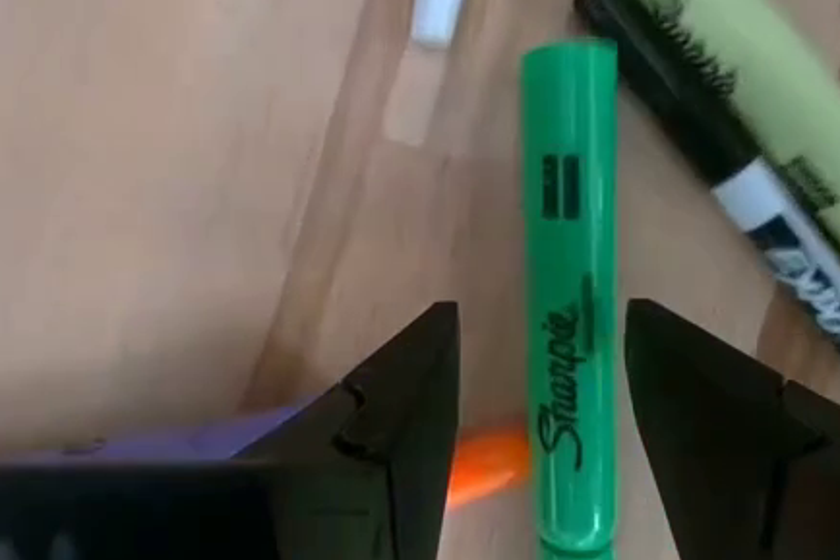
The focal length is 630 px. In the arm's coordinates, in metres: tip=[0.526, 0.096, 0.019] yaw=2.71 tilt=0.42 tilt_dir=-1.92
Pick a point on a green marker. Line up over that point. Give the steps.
Green marker: pixel (568, 285)
Spot straight below the gripper: (548, 321)
Gap right in the image: about 0.004 m
Gap up in the image: about 0.006 m
Image right, in the arm's axes = (cos(yaw), sin(yaw)) = (cos(2.71), sin(2.71)) = (-0.908, 0.418)
Image up, in the arm's axes = (-sin(yaw), cos(yaw)) = (-0.418, -0.908)
Move = gap right * image right + gap up * image up = 0.004 * (-0.908, 0.418) + 0.006 * (-0.418, -0.908) = (-0.006, -0.004) m
New position = tip + move = (0.526, 0.096) + (-0.006, -0.004) = (0.520, 0.092) m
Distance to move = sqrt((-0.006)^2 + (-0.004)^2) = 0.007 m
Lined up before the move (within 0.02 m)? 0.007 < 0.02, so yes
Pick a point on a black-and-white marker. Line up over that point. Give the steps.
Black-and-white marker: pixel (742, 188)
Spot straight below the gripper: (548, 321)
Gap right in the image: about 0.037 m
Gap up in the image: about 0.025 m
Image right, in the arm's axes = (cos(yaw), sin(yaw)) = (cos(2.71), sin(2.71)) = (-0.908, 0.418)
Image up, in the arm's axes = (-sin(yaw), cos(yaw)) = (-0.418, -0.908)
Move = gap right * image right + gap up * image up = 0.037 * (-0.908, 0.418) + 0.025 * (-0.418, -0.908) = (-0.044, -0.007) m
New position = tip + move = (0.526, 0.096) + (-0.044, -0.007) = (0.482, 0.089) m
Distance to move = sqrt((-0.044)^2 + (-0.007)^2) = 0.045 m
Lined up before the move (within 0.02 m)? 0.045 >= 0.02, so no
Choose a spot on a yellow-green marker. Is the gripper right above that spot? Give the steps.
Yellow-green marker: pixel (750, 84)
Spot straight below the gripper: (548, 321)
Gap right in the image: about 0.037 m
Gap up in the image: about 0.044 m
Image right, in the arm's axes = (cos(yaw), sin(yaw)) = (cos(2.71), sin(2.71)) = (-0.908, 0.418)
Image up, in the arm's axes = (-sin(yaw), cos(yaw)) = (-0.418, -0.908)
Move = gap right * image right + gap up * image up = 0.037 * (-0.908, 0.418) + 0.044 * (-0.418, -0.908) = (-0.052, -0.024) m
New position = tip + move = (0.526, 0.096) + (-0.052, -0.024) = (0.474, 0.072) m
Distance to move = sqrt((-0.052)^2 + (-0.024)^2) = 0.057 m
Lined up (within 0.02 m)? 0.057 >= 0.02, so no
